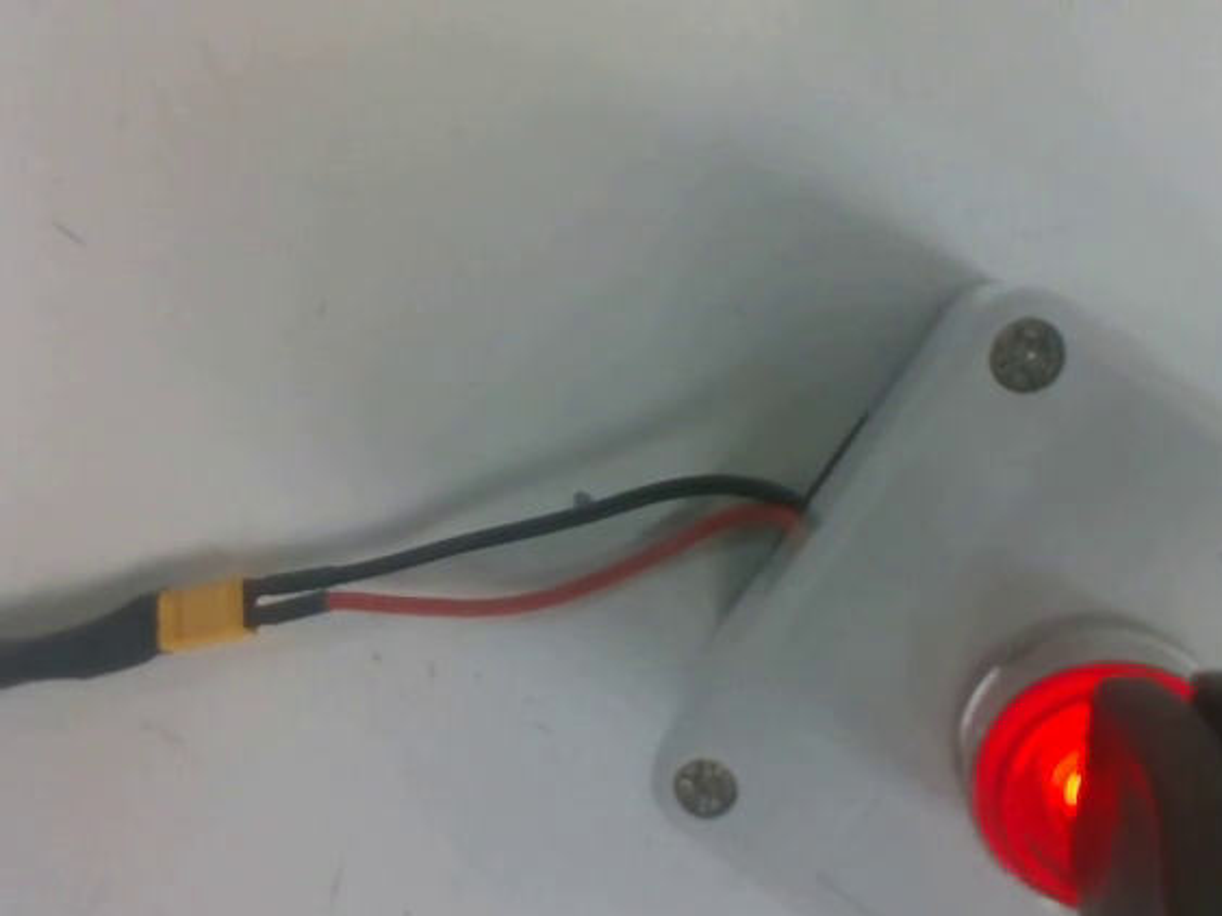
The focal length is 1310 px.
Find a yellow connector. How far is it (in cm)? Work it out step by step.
Pixel: (200, 617)
Endpoints: (159, 624), (245, 608)
Apparent size = √((245 - 159)² + (624 - 608)²) = 87 px
Actual size ≈ 1.5 cm
Depth = focal length × actual size / apparent size = 1310 × 1.5 / 87 = 22.6 cm
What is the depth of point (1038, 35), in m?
0.187
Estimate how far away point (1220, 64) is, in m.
0.184
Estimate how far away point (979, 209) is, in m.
0.193
